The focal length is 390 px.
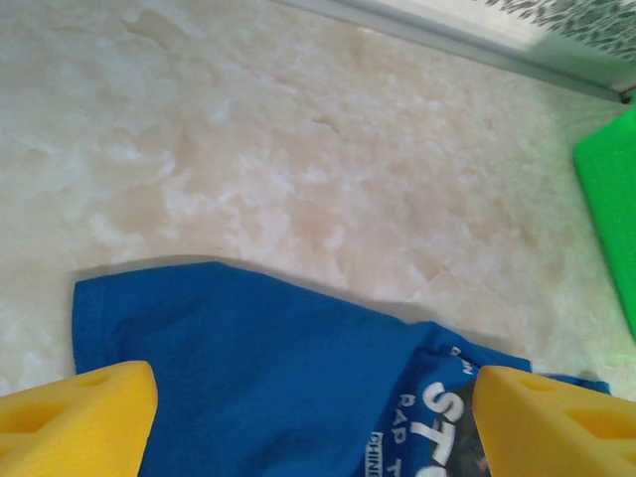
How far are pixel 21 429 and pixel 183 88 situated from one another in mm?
274

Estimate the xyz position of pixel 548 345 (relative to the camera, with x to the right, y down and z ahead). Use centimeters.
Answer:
(26.4, 11.5, 43.1)

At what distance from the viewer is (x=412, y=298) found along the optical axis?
0.357 meters

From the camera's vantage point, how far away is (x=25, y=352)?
22.2 centimetres

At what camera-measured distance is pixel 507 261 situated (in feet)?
1.399

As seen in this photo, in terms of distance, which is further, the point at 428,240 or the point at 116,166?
the point at 428,240

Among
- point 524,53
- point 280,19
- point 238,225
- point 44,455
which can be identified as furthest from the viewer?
point 524,53

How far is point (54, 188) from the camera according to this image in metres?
0.244

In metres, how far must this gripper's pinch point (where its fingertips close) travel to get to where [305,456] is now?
0.178

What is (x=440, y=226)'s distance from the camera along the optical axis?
0.390 meters

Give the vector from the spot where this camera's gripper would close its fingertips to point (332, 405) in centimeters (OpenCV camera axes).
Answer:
(1.3, 7.7, 16.9)

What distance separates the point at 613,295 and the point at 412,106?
1.238ft

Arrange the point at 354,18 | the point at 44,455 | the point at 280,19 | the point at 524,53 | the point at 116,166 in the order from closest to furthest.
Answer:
the point at 44,455, the point at 116,166, the point at 280,19, the point at 354,18, the point at 524,53

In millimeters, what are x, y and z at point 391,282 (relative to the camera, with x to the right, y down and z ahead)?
(71, 36, 349)

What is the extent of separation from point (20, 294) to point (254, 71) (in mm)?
236

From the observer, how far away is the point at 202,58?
308 millimetres

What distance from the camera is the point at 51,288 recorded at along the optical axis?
23.3cm

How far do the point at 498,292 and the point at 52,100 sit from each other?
425mm

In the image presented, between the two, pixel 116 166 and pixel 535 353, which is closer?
pixel 116 166

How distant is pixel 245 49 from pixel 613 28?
0.505 metres

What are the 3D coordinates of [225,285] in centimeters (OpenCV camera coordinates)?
(-5.9, 3.0, 26.6)

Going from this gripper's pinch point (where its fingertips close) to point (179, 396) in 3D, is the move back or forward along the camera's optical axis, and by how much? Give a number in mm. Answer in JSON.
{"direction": "forward", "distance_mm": 140}

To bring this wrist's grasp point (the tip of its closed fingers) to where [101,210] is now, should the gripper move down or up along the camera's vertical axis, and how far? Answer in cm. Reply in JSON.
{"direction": "up", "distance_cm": 5.5}

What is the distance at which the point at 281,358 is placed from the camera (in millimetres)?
261

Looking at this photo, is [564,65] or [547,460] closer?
[547,460]

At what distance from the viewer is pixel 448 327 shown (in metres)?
0.370

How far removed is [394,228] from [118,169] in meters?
0.232
